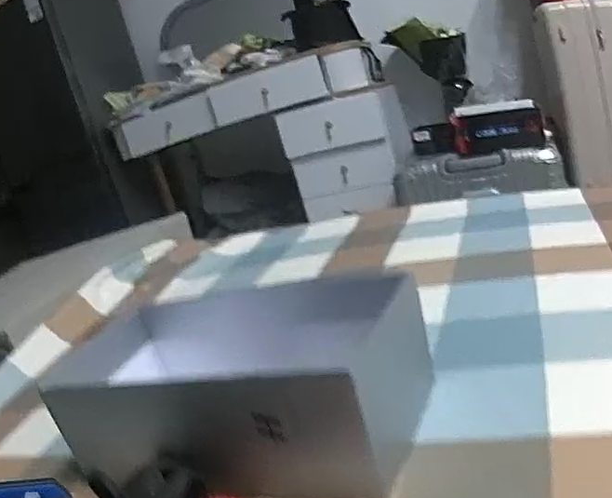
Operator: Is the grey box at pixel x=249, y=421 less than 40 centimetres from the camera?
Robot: yes
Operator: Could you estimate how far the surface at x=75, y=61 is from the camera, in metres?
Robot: 2.016
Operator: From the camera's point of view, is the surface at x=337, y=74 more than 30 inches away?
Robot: yes
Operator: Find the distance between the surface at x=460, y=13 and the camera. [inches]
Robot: 78.0
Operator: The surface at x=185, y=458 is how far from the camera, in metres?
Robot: 0.247
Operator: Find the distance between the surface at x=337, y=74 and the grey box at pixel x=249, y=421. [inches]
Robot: 66.3
